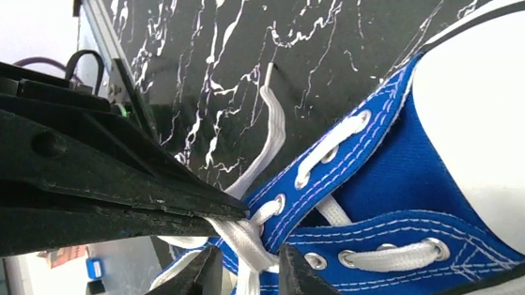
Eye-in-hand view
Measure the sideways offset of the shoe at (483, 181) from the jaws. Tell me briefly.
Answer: About 6.7 cm right.
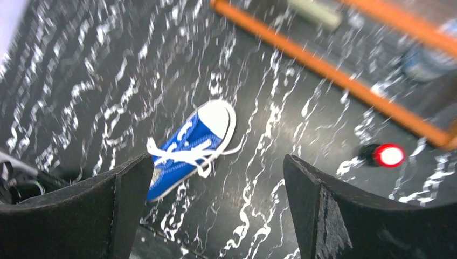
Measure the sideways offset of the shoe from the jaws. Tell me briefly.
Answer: About 4.7 cm left.
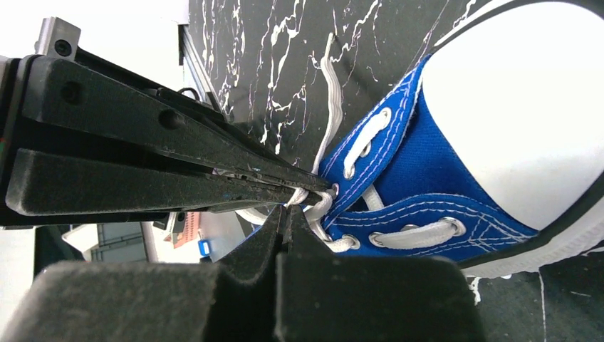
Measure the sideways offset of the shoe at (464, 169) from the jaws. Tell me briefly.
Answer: About 6.2 cm right.
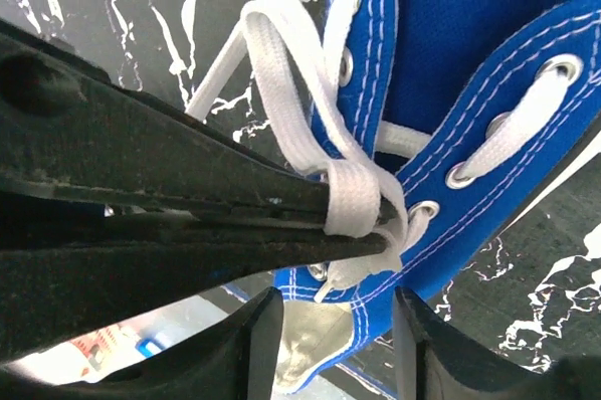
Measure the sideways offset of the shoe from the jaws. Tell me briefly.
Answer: About 3.3 cm right.
